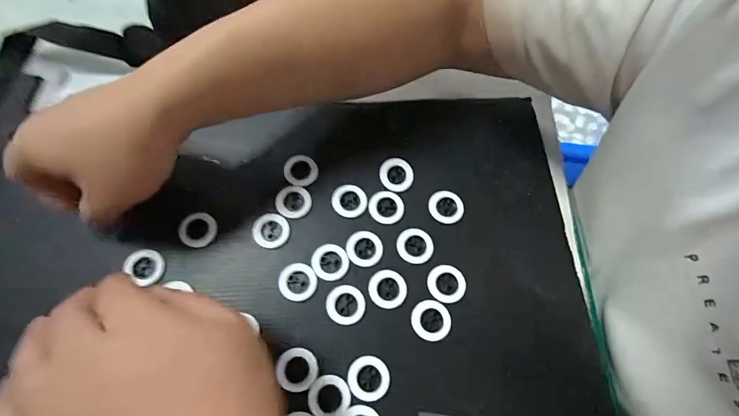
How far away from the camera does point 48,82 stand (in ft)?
1.148

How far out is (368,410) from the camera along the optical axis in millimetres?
245

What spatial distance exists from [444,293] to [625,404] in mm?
145

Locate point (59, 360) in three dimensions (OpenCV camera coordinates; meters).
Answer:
(-0.139, 0.068, 0.159)

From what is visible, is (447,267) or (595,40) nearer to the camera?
(595,40)

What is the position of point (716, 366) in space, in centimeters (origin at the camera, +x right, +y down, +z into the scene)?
(19.7, 9.0, 20.2)

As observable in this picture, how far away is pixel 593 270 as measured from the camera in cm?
29.0

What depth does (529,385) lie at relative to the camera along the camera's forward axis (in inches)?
10.18

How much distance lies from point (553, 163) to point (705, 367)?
7.27 inches

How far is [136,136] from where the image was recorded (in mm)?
207

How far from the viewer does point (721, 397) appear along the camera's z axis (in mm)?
199

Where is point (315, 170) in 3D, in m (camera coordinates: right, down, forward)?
(-0.048, -0.033, 0.311)

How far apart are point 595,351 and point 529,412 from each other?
0.246 ft

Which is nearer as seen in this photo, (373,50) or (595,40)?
(595,40)

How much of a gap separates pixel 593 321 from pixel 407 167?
7.61 inches

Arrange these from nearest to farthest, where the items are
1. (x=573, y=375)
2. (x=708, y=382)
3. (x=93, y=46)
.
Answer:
(x=708, y=382), (x=573, y=375), (x=93, y=46)

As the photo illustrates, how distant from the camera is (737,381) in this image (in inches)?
7.27

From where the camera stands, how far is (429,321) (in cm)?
26.6

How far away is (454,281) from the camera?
275 millimetres

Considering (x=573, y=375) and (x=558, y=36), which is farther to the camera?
(x=573, y=375)

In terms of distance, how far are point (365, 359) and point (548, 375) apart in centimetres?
13.6

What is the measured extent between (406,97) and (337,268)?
0.586 ft

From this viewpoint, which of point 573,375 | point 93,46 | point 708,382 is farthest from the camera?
point 93,46
